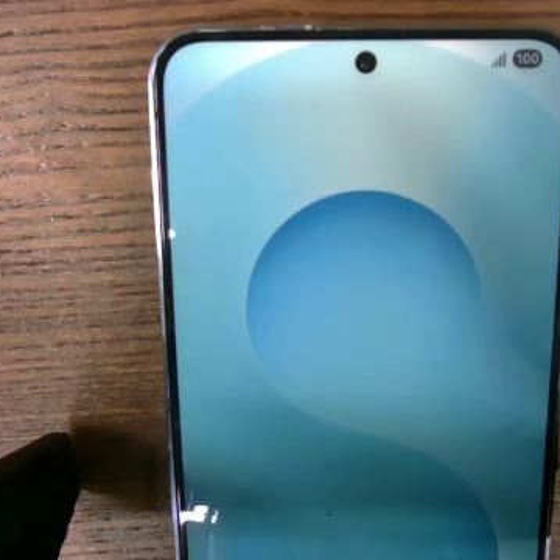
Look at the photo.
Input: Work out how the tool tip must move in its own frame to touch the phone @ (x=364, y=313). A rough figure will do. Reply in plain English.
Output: 0 inches to the right, 1 inch up and 0 inches forward in the hand's frame.
